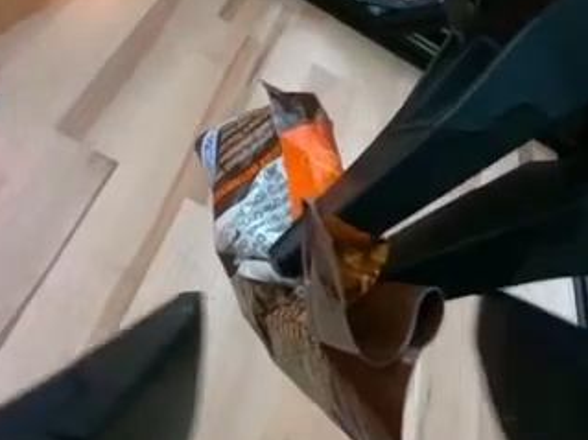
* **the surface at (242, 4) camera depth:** 50.4 centimetres
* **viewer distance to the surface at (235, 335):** 32.8 centimetres
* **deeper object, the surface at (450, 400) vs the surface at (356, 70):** the surface at (356, 70)
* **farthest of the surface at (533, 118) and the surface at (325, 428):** the surface at (325, 428)
